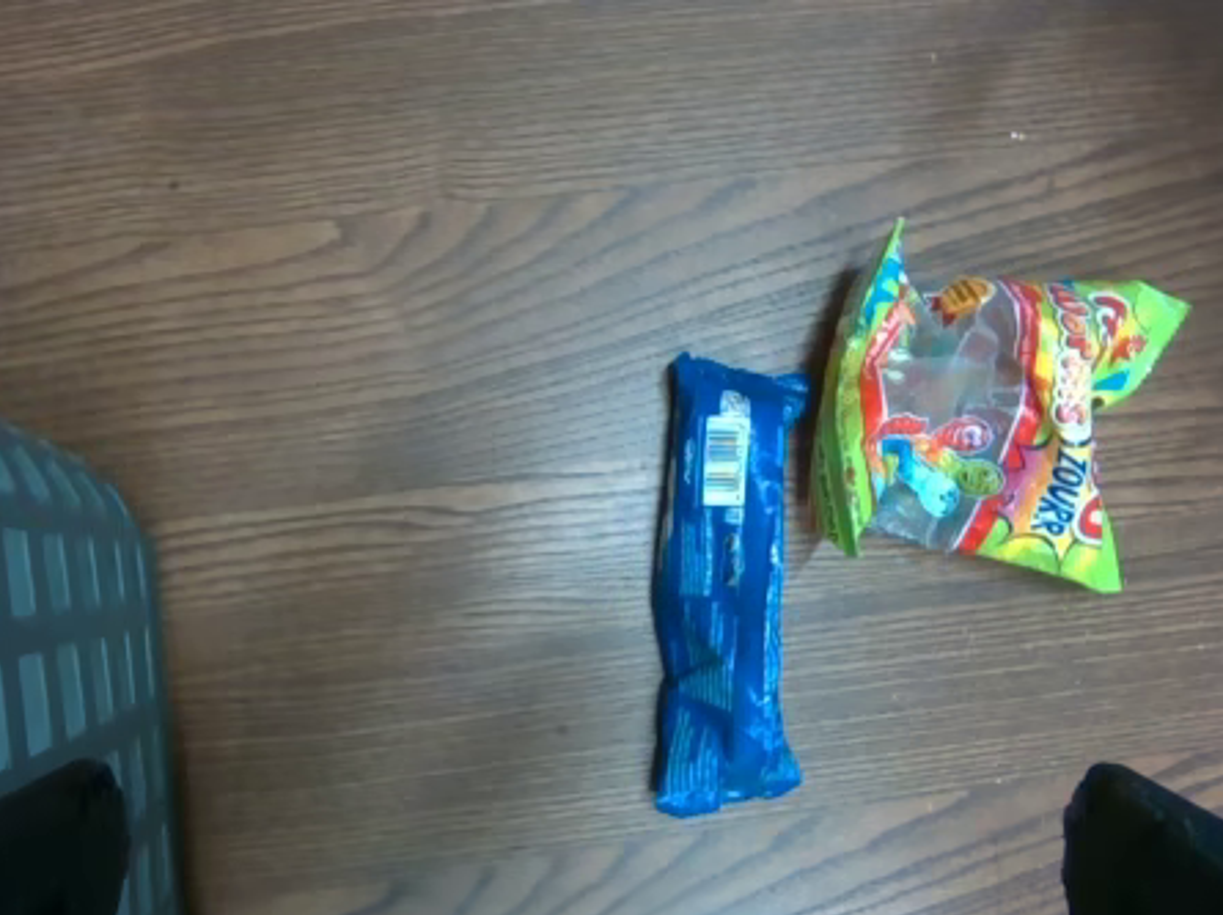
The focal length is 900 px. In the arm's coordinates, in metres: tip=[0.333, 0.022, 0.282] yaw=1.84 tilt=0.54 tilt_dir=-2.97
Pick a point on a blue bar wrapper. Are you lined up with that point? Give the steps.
Blue bar wrapper: pixel (724, 765)
Going straight down, the gripper lands at: (539, 632)
Gap right in the picture: about 0.077 m
Gap up in the picture: about -0.052 m
Picture right, in the arm's axes = (cos(yaw), sin(yaw)) = (cos(1.84), sin(1.84)) = (-0.266, 0.964)
Picture up, in the arm's axes = (-sin(yaw), cos(yaw)) = (-0.964, -0.266)
Move = gap right * picture right + gap up * picture up = 0.077 * (-0.266, 0.964) + (-0.052) * (-0.964, -0.266) = (0.030, 0.088) m
New position = tip + move = (0.333, 0.022) + (0.030, 0.088) = (0.363, 0.110) m
Length of the move = sqrt(0.030^2 + 0.088^2) = 0.093 m
Lined up (within 0.02 m)? 0.093 >= 0.02, so no
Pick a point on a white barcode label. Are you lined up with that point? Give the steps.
White barcode label: pixel (729, 427)
Going straight down, the gripper lands at: (539, 632)
Gap right in the picture: about 0.077 m
Gap up in the picture: about 0.087 m
Picture right, in the arm's axes = (cos(yaw), sin(yaw)) = (cos(1.84), sin(1.84)) = (-0.266, 0.964)
Picture up, in the arm's axes = (-sin(yaw), cos(yaw)) = (-0.964, -0.266)
Move = gap right * picture right + gap up * picture up = 0.077 * (-0.266, 0.964) + 0.087 * (-0.964, -0.266) = (-0.104, 0.051) m
New position = tip + move = (0.333, 0.022) + (-0.104, 0.051) = (0.229, 0.073) m
Length of the move = sqrt((-0.104)^2 + 0.051^2) = 0.116 m
Lined up (within 0.02 m)? 0.116 >= 0.02, so no
